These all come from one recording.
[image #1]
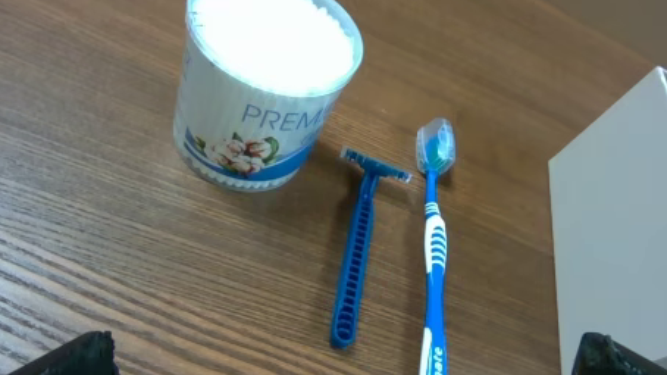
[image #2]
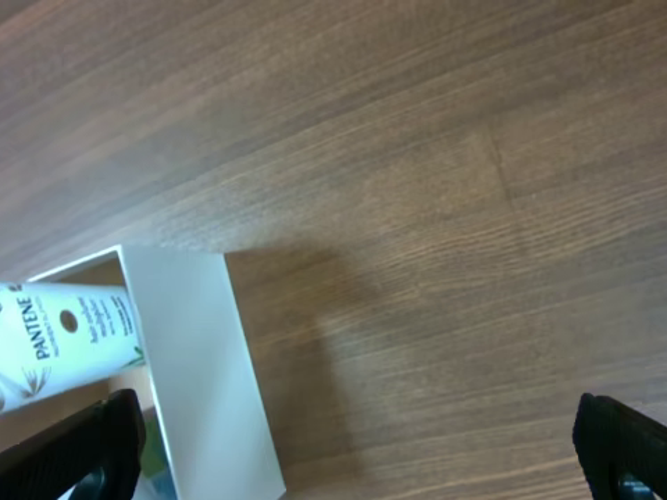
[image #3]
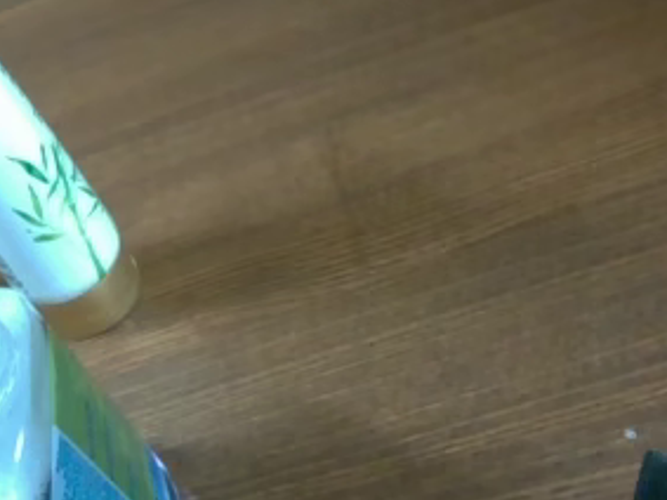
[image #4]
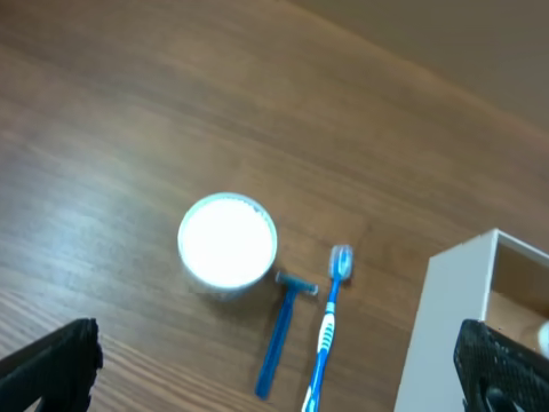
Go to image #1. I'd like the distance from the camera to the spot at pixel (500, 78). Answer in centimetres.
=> 42.2
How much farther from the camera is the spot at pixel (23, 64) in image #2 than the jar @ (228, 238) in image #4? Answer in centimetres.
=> 14.1
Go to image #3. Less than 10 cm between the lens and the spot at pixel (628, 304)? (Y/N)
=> N.
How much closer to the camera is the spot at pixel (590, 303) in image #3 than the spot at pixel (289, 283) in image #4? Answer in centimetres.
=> 9.6
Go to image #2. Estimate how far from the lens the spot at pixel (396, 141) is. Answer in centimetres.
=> 31.9
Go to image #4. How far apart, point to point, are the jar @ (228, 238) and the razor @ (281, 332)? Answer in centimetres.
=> 11.6
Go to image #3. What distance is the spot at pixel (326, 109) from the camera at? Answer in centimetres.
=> 38.4
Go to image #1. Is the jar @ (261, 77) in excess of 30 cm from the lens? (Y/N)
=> N.
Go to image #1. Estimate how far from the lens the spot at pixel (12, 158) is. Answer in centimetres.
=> 22.0
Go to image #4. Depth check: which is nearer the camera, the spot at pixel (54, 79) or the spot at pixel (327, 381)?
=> spot at pixel (327, 381)
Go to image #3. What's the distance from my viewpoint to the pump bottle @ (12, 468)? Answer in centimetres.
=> 15.2
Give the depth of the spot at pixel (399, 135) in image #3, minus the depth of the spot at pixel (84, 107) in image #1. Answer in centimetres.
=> 10.8
